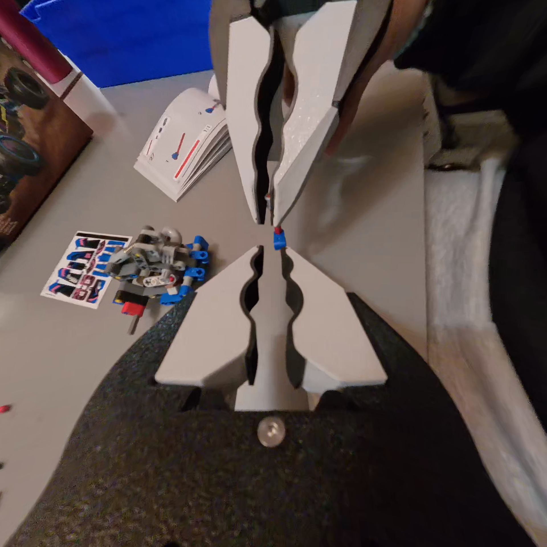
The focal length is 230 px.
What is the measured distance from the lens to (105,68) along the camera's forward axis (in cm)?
36.6

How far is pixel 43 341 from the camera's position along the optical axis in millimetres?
219

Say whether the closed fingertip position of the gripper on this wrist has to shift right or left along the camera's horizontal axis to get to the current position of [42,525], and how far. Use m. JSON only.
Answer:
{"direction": "left", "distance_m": 0.041}

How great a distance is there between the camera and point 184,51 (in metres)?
0.32

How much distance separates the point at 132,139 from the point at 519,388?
1.559ft

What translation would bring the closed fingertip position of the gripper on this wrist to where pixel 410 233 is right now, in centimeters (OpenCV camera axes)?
(10.3, -1.6, 1.9)

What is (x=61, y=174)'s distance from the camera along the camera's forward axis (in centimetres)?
32.0

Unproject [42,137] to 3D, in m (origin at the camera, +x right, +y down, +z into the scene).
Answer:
(-0.295, -0.173, 0.292)

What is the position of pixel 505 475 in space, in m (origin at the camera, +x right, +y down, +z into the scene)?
(0.159, 0.139, 0.157)

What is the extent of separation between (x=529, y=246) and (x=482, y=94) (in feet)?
0.43

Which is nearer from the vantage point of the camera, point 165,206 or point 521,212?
point 521,212

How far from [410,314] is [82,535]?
0.548 feet

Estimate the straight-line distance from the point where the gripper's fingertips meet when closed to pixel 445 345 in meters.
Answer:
0.17

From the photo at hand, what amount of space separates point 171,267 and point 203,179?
127mm

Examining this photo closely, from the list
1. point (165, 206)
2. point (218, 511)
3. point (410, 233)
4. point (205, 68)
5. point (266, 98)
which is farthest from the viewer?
point (205, 68)

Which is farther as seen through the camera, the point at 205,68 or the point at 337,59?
the point at 205,68

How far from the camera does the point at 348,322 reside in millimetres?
82

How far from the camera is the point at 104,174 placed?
0.988 feet

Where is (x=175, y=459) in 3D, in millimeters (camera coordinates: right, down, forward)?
(-20, 37, 46)

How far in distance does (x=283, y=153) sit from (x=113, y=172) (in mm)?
285

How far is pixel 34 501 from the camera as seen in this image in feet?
0.54

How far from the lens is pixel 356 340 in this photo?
2.98 inches

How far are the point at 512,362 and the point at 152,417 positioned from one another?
22.4 centimetres

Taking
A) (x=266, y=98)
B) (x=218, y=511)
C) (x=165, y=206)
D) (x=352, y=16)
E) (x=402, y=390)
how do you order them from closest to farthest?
1. (x=218, y=511)
2. (x=402, y=390)
3. (x=352, y=16)
4. (x=266, y=98)
5. (x=165, y=206)

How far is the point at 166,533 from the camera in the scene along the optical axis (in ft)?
0.12

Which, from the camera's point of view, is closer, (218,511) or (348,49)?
(218,511)

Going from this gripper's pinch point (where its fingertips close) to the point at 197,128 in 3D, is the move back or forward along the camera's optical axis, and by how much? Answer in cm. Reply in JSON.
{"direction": "forward", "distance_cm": 10.0}
